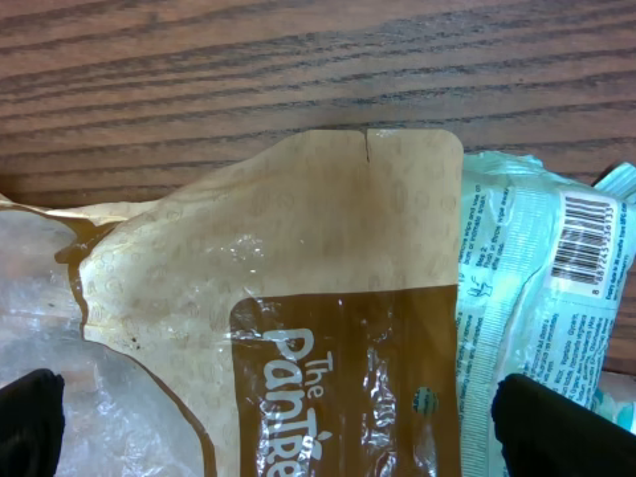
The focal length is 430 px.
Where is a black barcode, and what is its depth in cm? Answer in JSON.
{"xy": [587, 229], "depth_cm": 12.0}
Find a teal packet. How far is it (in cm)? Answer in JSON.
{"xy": [551, 229], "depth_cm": 12.1}
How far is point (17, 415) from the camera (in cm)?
7.9
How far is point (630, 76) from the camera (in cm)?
13.3
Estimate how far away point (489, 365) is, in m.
0.128
